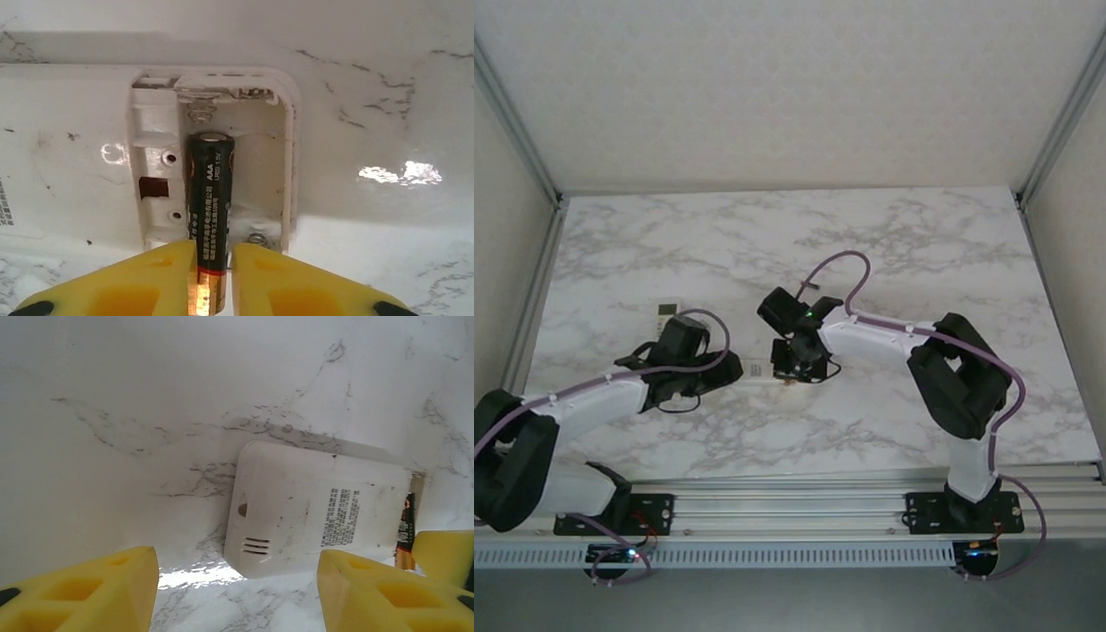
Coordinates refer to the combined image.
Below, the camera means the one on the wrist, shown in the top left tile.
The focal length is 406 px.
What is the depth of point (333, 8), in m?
0.09
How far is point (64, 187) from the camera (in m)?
0.10
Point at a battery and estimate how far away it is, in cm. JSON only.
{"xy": [210, 195], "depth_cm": 9.2}
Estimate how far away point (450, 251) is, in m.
0.10
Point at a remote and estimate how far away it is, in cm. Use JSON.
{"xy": [38, 164], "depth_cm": 9.6}
